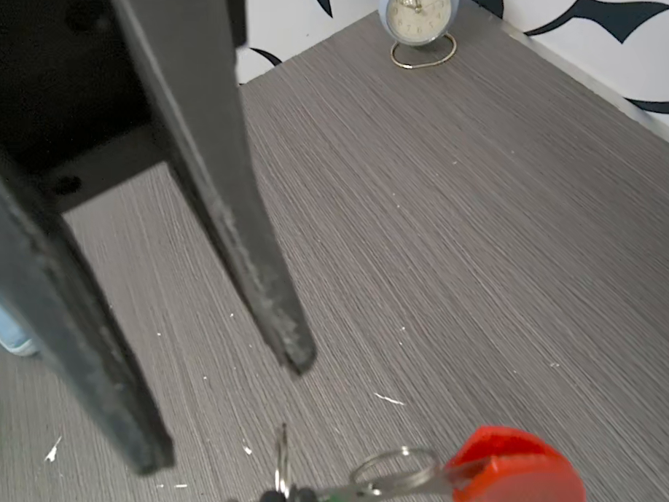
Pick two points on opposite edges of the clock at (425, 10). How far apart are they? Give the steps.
True span ~ 8.6 cm
Edges: (378, 10), (458, 10)
Span in pixels = 458 - 378 = 80 px
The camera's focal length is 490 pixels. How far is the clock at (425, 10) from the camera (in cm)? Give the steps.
Depth = focal length * true span / span in pixels = 490 * 8.6 / 80 = 52.7 cm
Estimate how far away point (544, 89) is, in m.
0.513
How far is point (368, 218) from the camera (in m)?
0.478
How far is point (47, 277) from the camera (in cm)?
8.1
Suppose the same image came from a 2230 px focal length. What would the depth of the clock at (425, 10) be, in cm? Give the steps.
Depth = focal length * true span / span in pixels = 2230 * 8.6 / 80 = 239.7 cm
